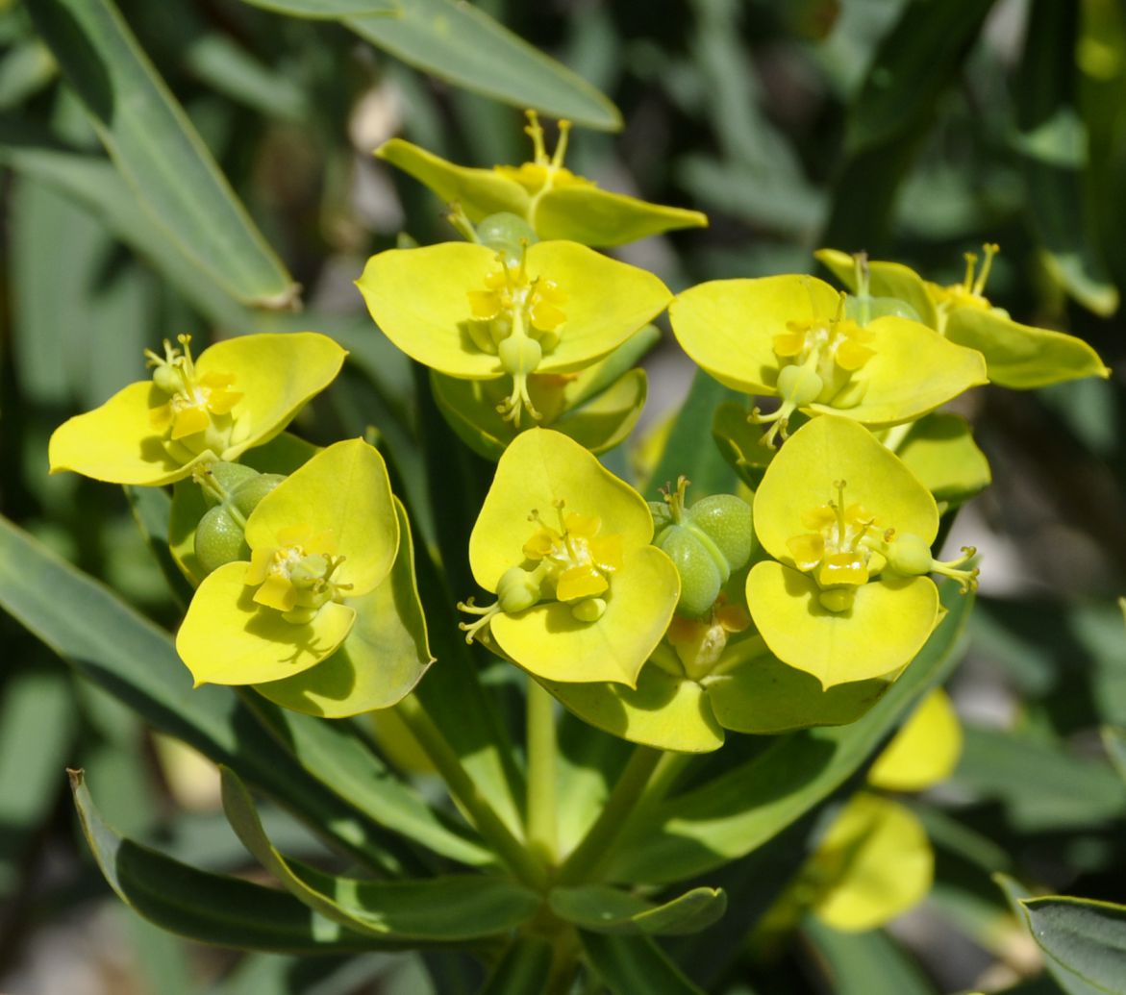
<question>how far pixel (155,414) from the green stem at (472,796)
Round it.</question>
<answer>3 cm.</answer>
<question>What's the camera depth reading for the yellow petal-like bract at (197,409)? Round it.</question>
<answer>12 cm.</answer>
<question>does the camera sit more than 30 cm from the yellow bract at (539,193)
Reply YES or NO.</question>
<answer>NO.</answer>
